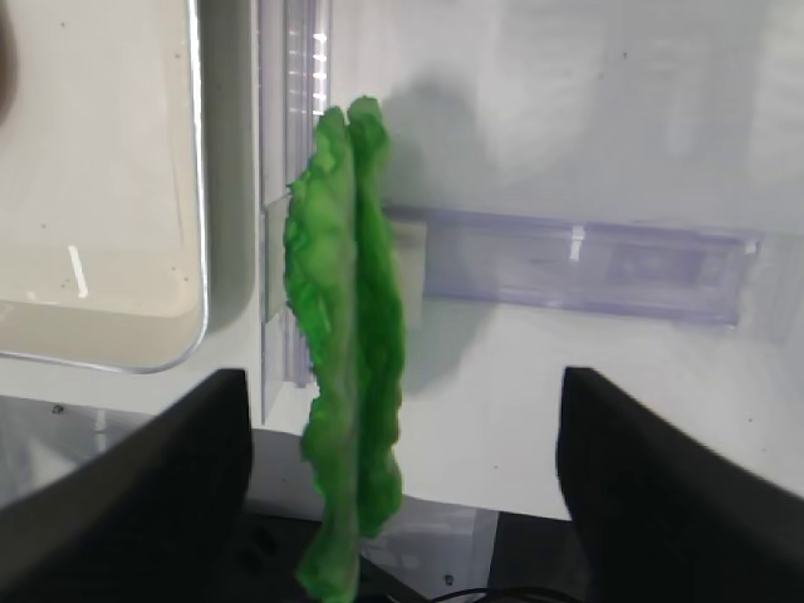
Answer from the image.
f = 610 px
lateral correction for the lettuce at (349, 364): left
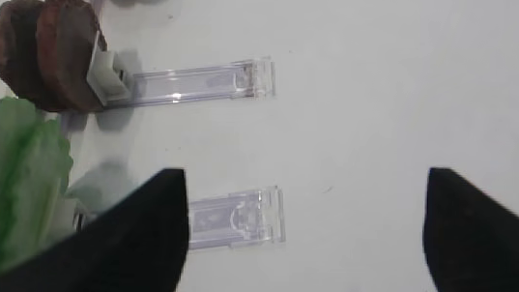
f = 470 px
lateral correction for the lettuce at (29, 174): left
